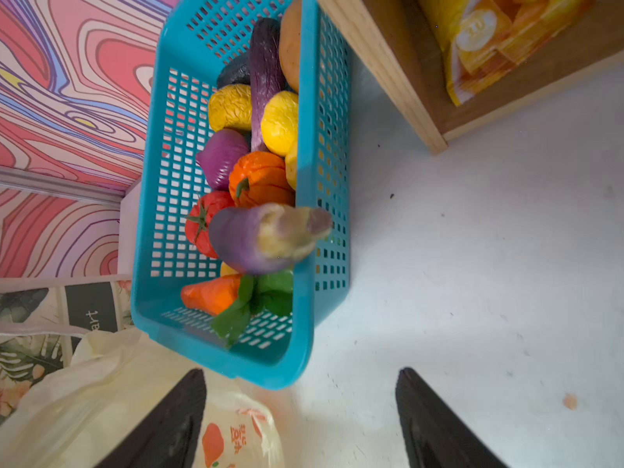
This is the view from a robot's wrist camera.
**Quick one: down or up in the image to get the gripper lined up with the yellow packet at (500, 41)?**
Up.

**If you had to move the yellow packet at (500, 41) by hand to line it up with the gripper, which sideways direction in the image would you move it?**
Left.

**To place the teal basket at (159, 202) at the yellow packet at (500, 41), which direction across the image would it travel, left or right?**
Right.

